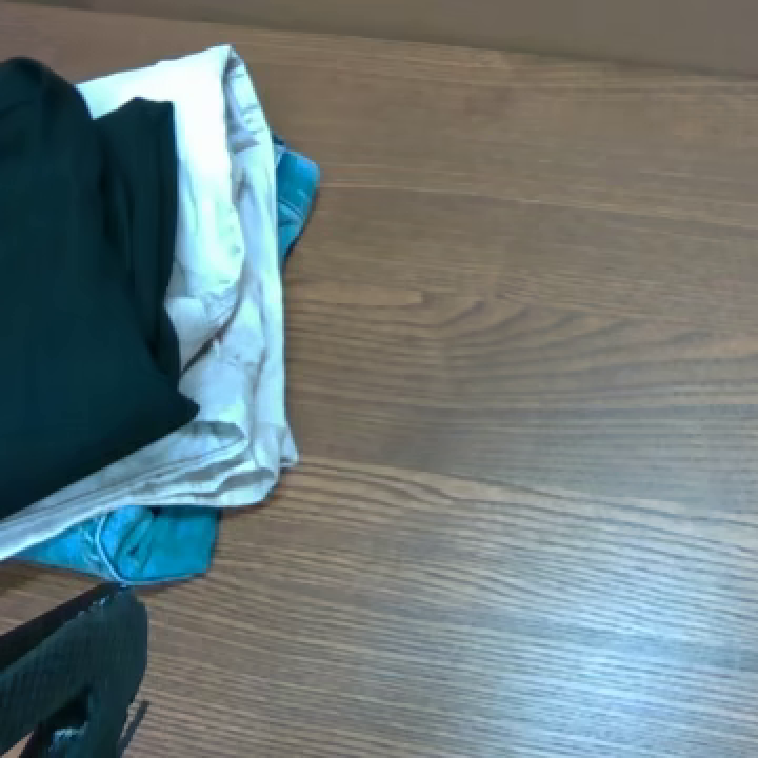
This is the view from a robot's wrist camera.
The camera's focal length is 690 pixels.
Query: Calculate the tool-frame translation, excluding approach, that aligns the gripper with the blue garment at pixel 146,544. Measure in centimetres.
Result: Aligning the claw with the blue garment at pixel 146,544 in the gripper frame takes 16.0 cm left and 14.6 cm down.
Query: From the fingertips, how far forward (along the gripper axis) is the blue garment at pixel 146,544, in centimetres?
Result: The blue garment at pixel 146,544 lies ahead of the gripper tips, along the gripper axis, by 19.2 cm.
